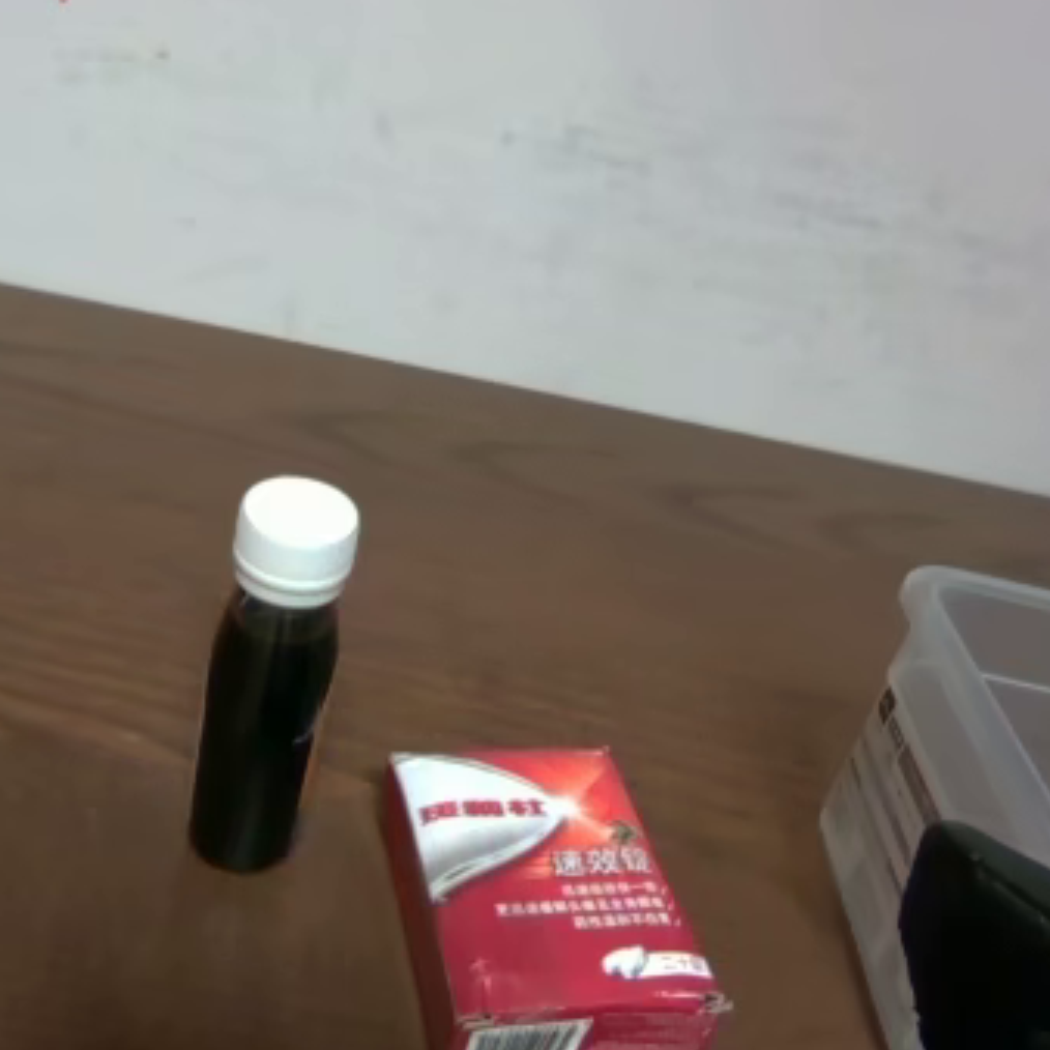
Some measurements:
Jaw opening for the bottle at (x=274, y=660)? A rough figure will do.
3 cm.
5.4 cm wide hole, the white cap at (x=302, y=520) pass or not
Yes.
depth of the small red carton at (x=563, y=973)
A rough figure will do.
24 cm.
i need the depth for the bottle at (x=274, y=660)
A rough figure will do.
25 cm.
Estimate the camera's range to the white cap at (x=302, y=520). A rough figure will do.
24 cm.
